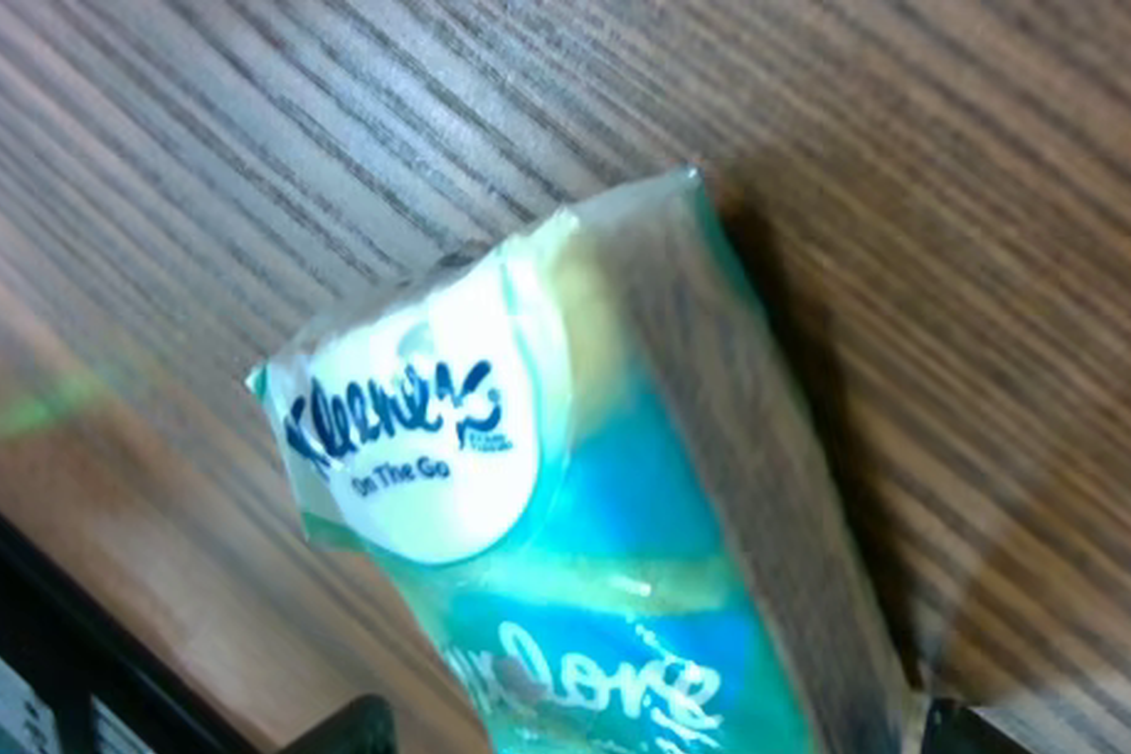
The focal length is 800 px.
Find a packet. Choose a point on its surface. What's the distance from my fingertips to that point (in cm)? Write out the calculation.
Where the fingertips would meet: pixel (655, 736), depth ~ 9.5 cm
Packet: pixel (535, 415), depth ~ 6.2 cm
Ahead = object depth - fingertip depth = 6.2 - 9.5 = -3.3 cm
Right of the fingertips ~ -0.9 cm
Down from the fingertips ~ -3.7 cm
Distance = sqrt(ahead**2 + right**2 + down**2) = sqrt((-3.3)**2 + (-0.9)**2 + (-3.7)**2) = 5.0 cm
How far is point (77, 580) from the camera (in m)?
0.244
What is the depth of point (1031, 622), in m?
0.088
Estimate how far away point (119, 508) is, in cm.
20.0
